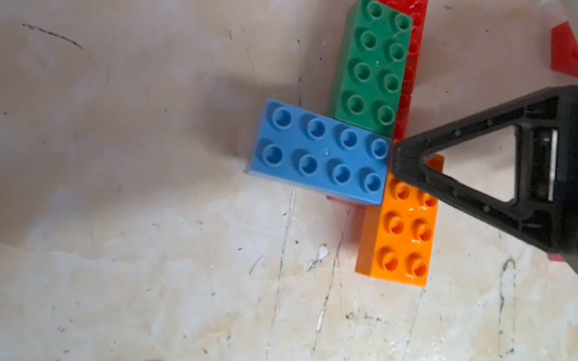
measured distance the orange brick at (402, 235) to pixel (38, 187): 0.16 m
depth reading for pixel (18, 14): 0.21 m
depth reading for the blue brick at (324, 151): 0.20 m
the green brick at (373, 65) distance from lens: 0.21 m
depth diff pixel (564, 290) - pixel (153, 242): 0.06 m
measured depth of the orange brick at (402, 235): 0.21 m
